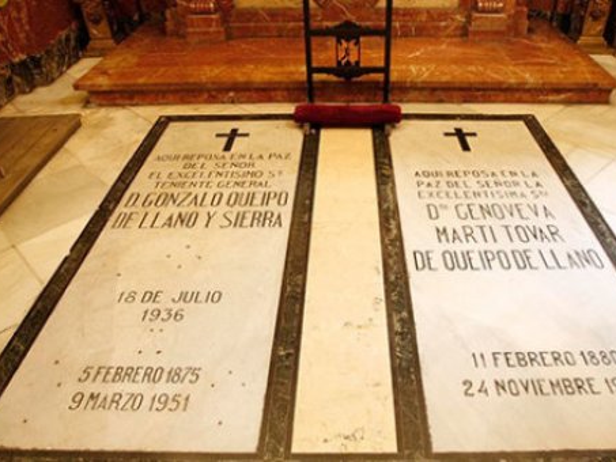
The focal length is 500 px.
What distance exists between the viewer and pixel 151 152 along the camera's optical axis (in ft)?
10.2

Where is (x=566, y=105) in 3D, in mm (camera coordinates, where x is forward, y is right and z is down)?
(3447, 1826, -889)

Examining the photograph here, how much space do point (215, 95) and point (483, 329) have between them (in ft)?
8.66

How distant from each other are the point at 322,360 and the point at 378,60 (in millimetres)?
2739

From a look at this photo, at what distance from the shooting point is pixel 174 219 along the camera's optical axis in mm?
2498

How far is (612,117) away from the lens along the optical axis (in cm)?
326

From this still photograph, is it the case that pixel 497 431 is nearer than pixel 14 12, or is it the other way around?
pixel 497 431

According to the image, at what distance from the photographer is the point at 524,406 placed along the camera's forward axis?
1.55 meters

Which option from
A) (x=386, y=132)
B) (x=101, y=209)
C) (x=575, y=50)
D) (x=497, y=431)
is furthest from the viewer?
(x=575, y=50)

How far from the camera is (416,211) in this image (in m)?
2.44

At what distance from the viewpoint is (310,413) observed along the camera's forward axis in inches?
62.6

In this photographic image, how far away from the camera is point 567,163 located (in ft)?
9.07

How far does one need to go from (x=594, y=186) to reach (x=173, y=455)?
2.36 metres

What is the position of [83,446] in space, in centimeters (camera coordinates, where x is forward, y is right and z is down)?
(157, -67, 65)

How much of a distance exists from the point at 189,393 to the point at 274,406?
290mm

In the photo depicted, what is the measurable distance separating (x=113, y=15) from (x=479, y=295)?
447 cm

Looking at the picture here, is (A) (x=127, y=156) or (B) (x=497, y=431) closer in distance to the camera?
(B) (x=497, y=431)

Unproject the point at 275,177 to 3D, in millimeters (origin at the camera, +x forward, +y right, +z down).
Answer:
(2767, -174, -292)

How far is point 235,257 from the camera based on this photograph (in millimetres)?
2236

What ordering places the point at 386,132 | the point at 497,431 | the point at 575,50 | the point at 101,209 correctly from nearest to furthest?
1. the point at 497,431
2. the point at 101,209
3. the point at 386,132
4. the point at 575,50

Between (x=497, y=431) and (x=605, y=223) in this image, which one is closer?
(x=497, y=431)

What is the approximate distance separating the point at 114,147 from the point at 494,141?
7.62 ft

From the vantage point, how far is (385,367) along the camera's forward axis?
1.71 meters
